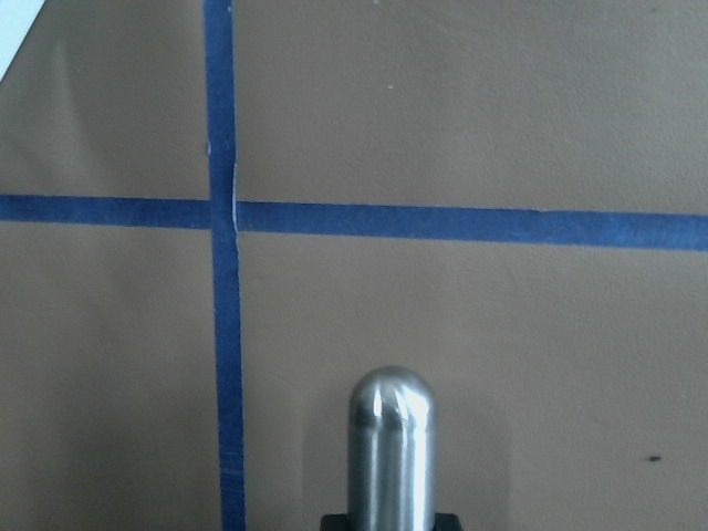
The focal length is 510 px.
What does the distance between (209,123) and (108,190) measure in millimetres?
44

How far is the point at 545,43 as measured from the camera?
0.456 feet

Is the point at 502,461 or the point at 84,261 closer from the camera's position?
the point at 502,461

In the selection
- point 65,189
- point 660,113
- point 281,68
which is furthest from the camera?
point 65,189

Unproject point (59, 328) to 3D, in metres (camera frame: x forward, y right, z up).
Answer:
(0.191, -0.110, -0.022)

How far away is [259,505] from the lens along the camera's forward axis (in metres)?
0.185

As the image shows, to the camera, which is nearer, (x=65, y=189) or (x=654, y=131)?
(x=654, y=131)

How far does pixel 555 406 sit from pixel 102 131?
171 millimetres

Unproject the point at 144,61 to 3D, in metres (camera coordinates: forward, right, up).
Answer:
(0.165, -0.068, 0.067)

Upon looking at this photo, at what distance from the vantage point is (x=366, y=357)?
16.6cm

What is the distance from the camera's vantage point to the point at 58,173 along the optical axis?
180mm

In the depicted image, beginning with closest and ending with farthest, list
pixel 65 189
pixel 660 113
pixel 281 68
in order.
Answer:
1. pixel 660 113
2. pixel 281 68
3. pixel 65 189

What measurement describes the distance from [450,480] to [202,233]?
11.5cm

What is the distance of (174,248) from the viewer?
0.175 meters

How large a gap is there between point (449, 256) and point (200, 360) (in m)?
0.093

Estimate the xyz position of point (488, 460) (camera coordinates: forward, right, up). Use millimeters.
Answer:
(162, 42, -61)

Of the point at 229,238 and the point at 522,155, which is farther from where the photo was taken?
the point at 229,238

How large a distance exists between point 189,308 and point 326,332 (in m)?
0.049

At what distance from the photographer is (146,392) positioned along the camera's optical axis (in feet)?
0.615

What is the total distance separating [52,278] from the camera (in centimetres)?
18.8

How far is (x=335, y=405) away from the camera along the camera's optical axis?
0.563 feet

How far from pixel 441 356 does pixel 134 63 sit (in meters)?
0.136

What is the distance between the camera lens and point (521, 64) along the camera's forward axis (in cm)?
14.1
